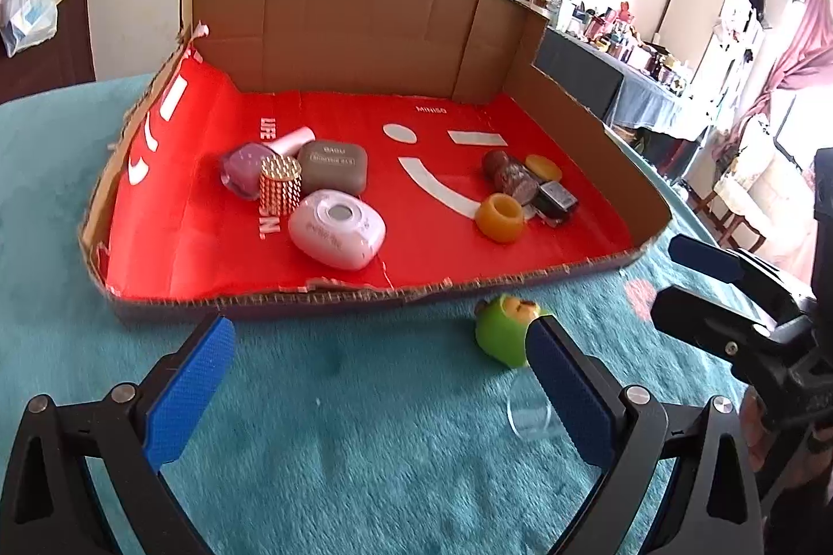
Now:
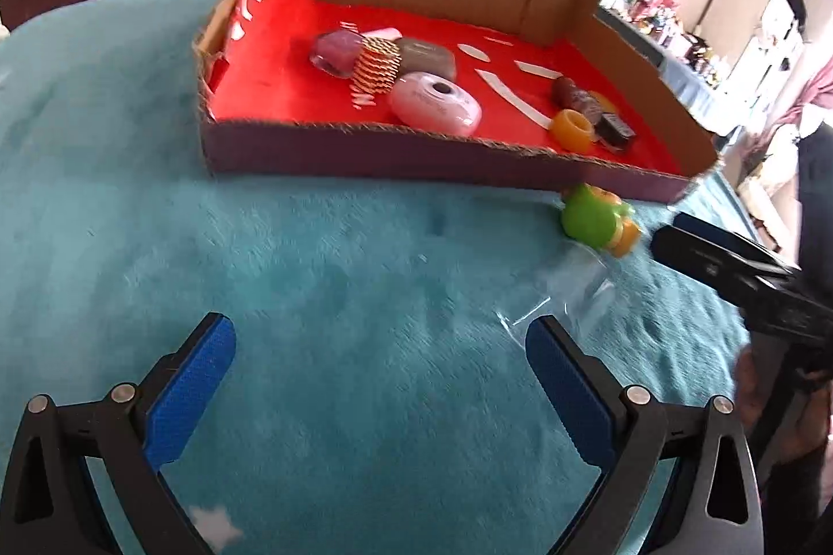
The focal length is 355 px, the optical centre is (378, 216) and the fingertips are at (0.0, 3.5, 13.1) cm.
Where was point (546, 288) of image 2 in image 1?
[451, 417]
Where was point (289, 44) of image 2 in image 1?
[198, 166]
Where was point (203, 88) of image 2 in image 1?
[95, 273]
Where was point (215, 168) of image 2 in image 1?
[129, 324]
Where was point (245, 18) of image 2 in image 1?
[150, 149]
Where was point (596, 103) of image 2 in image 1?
[531, 176]
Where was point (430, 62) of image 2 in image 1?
[336, 172]
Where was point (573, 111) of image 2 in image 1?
[501, 195]
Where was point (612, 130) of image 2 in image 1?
[550, 202]
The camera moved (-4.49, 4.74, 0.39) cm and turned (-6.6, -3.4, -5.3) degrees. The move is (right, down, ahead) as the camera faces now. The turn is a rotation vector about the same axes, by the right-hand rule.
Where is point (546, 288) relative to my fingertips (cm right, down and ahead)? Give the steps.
Match in image 1: (451, 417)
Lens distortion: too large to triangulate
Depth by eye ≈ 15.6 cm
Right of the camera ≈ 8.2 cm
Down from the camera ≈ 3.5 cm
Offset = (right, down, depth) - fingertips = (8.2, 3.5, 15.6) - (0.0, 3.5, 13.1) = (8.2, 0.0, 2.5) cm
If I closed now, would that point be between the fingertips? no
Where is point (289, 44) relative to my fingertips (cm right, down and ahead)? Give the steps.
Match in image 1: (198, 166)
Lens distortion: too large to triangulate
Depth by eye ≈ 20.8 cm
Right of the camera ≈ -5.8 cm
Down from the camera ≈ -11.3 cm
Offset = (right, down, depth) - fingertips = (-5.8, -11.3, 20.8) - (0.0, 3.5, 13.1) = (-5.8, -14.8, 7.7) cm
If I closed now, would that point be between the fingertips? no
